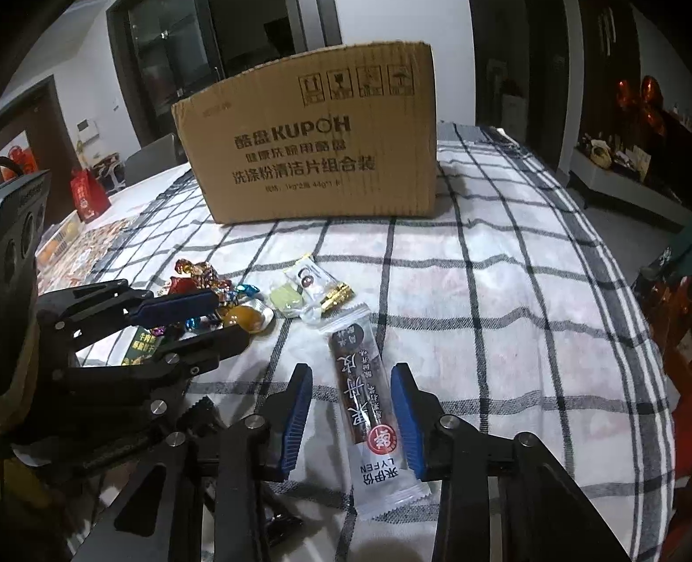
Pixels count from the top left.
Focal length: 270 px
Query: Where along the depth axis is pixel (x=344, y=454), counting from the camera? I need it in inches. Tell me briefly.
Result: 4.4in or so.
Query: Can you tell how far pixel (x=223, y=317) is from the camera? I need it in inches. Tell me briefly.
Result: 7.0in, roughly.
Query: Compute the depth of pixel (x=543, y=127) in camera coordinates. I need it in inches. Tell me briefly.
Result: Its depth is about 77.0in.
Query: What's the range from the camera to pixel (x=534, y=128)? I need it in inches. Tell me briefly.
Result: That's 85.0in.
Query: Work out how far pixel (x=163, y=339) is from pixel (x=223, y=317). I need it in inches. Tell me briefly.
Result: They're about 2.1in apart.
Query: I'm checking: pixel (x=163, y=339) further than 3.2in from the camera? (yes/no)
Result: Yes
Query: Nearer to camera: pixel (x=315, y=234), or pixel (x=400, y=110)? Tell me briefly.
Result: Pixel (x=400, y=110).
